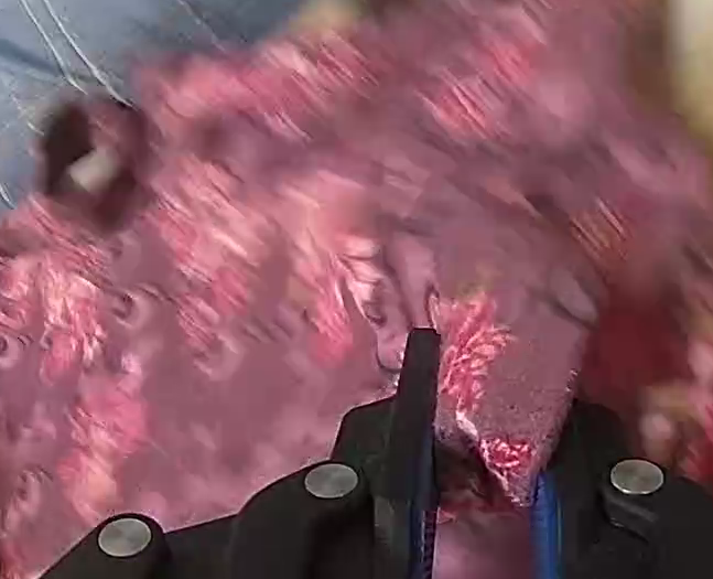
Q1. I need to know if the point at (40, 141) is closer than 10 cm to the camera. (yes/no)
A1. no

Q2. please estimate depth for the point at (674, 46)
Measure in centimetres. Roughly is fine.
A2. 15 cm

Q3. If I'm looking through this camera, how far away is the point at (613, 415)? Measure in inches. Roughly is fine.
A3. 4 in

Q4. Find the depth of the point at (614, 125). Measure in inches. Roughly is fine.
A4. 6 in

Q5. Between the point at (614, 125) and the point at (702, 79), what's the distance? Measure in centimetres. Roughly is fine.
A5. 3 cm

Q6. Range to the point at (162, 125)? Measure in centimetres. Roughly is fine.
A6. 25 cm

